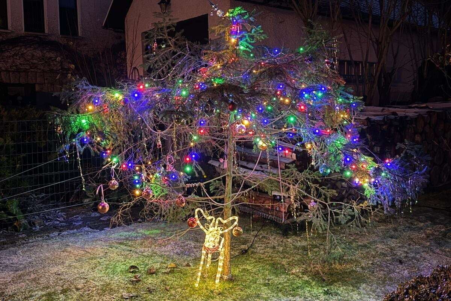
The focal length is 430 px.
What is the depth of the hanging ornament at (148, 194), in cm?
441.4
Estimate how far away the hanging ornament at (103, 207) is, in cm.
432.0
